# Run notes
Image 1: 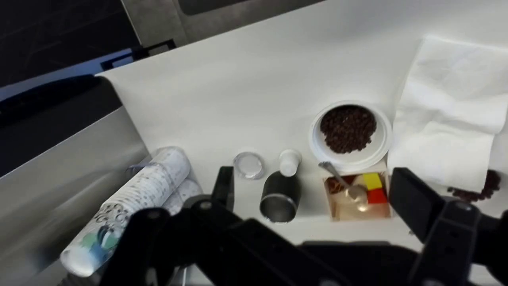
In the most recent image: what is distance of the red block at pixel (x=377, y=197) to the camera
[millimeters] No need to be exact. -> 582
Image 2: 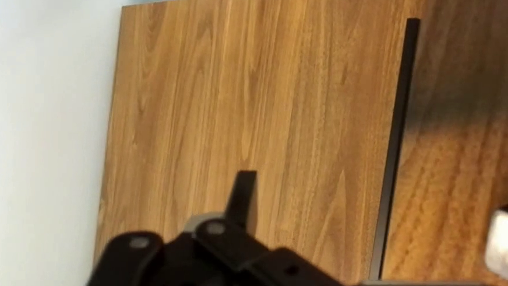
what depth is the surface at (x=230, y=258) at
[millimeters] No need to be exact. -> 102
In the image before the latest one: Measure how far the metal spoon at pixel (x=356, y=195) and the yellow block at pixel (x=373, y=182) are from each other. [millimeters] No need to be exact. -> 41
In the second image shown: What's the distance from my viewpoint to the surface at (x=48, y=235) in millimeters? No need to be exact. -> 724
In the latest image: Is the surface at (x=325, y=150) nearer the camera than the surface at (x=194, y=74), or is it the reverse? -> surface at (x=325, y=150)
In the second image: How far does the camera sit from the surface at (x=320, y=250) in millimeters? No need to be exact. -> 428
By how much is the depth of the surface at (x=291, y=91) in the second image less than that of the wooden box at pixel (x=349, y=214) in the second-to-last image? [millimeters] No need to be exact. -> 176
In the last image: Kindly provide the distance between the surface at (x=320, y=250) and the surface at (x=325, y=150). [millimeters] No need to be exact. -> 102
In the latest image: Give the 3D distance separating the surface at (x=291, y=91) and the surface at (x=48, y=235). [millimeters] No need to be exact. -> 498
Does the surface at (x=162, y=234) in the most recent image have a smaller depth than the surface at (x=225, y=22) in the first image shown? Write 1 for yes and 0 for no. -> 1
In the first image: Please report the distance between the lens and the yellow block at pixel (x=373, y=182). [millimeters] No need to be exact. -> 578
